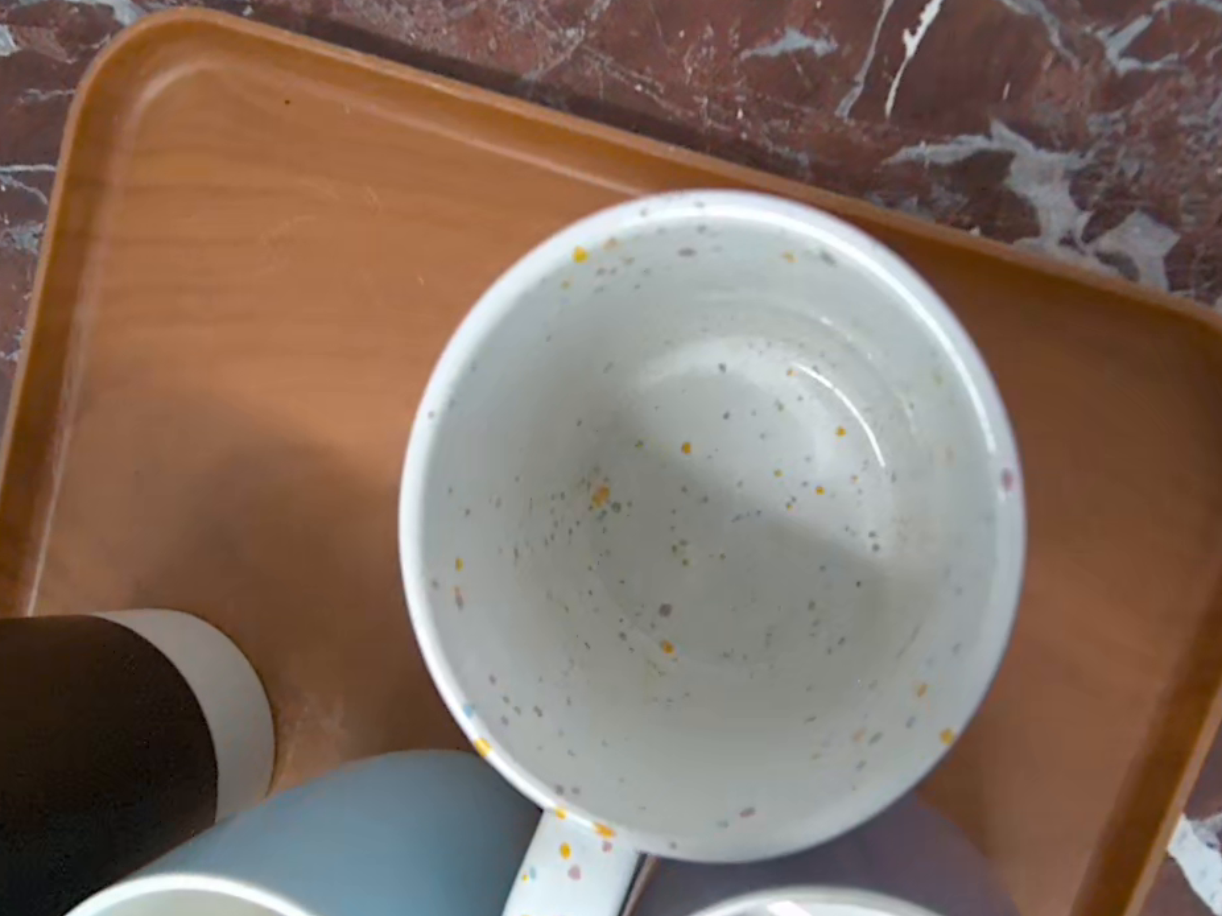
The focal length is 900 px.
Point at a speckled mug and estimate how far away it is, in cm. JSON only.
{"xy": [714, 506], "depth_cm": 21.3}
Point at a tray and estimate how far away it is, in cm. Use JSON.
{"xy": [292, 203], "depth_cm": 23.7}
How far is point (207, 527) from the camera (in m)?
0.25
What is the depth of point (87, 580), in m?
0.26
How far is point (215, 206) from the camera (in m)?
0.24
